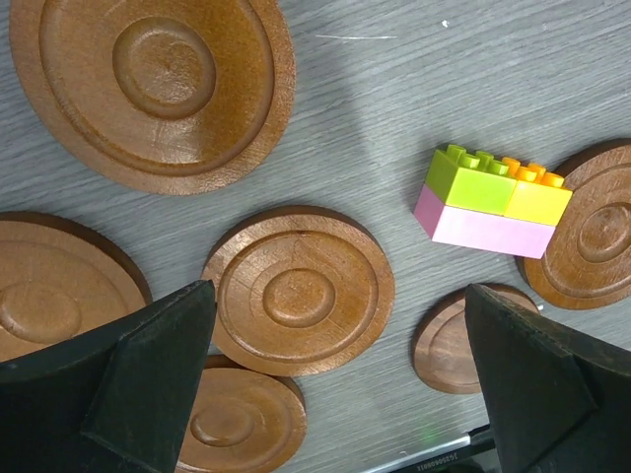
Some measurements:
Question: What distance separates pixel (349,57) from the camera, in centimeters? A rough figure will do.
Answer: About 19cm.

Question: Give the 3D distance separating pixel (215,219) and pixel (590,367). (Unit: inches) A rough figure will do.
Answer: About 7in.

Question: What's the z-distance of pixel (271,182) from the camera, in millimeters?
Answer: About 218mm.

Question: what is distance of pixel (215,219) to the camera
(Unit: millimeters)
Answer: About 224mm.

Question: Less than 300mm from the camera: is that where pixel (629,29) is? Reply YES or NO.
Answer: YES.

